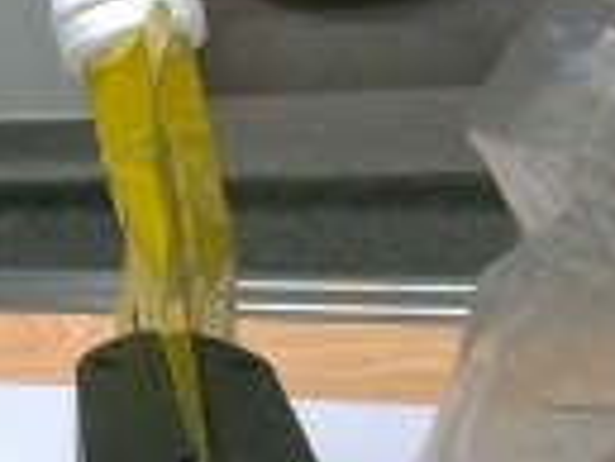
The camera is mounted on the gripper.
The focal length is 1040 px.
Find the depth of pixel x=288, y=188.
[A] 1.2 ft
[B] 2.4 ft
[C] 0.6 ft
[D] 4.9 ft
[D]
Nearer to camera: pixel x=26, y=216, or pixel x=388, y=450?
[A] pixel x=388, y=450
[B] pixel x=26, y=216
[A]
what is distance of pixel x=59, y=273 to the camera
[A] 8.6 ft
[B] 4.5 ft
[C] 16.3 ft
[B]
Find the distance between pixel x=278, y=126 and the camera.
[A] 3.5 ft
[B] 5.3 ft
[B]
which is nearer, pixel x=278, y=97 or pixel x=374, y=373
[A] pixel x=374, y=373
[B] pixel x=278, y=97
[A]
